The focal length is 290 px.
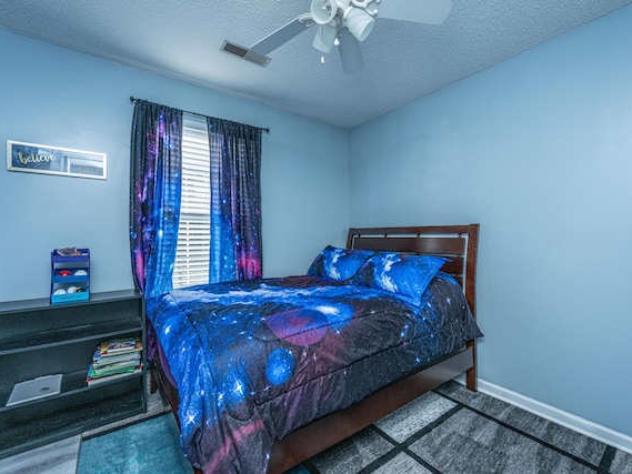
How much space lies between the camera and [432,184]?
2832mm

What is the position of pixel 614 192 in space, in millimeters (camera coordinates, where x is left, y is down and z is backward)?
(-1857, -277, -1801)

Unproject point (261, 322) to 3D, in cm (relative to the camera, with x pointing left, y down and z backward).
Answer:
(28, 44, -151)

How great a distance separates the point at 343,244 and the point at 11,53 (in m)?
3.37

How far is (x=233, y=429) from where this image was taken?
1155 millimetres

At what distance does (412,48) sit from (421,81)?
21.0 inches

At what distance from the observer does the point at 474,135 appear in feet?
8.25

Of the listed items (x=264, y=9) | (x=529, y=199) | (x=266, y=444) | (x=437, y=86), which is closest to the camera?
(x=266, y=444)

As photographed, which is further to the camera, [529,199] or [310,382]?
[529,199]

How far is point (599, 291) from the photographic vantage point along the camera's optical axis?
6.10ft

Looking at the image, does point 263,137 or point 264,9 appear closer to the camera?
point 264,9

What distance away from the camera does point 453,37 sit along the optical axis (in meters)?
2.04

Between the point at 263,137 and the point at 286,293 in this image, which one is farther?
the point at 263,137

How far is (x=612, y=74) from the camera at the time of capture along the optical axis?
1.81 m

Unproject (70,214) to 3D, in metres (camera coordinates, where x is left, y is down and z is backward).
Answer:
(1.86, -0.17, -2.20)

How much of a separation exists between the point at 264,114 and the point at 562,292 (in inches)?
121

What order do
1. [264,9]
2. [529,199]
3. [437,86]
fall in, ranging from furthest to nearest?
[437,86] > [529,199] > [264,9]

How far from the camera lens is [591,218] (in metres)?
1.89

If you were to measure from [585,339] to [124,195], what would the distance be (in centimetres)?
355

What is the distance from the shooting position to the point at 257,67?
7.95 feet

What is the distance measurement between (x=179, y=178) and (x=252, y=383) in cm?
200

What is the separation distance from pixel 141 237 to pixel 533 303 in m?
3.12

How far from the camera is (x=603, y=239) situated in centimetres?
184
